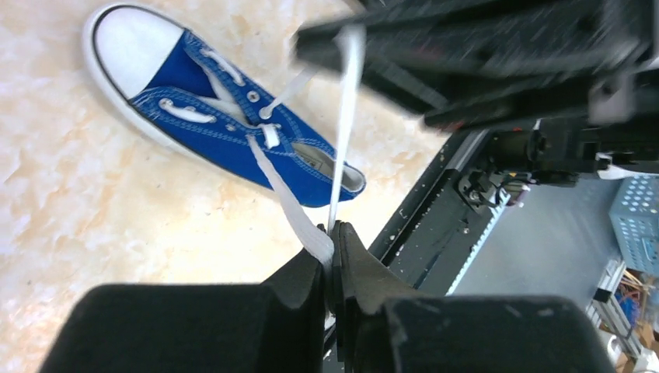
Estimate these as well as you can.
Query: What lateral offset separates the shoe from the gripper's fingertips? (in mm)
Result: Left 119 mm
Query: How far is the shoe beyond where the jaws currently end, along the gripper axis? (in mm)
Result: 143 mm
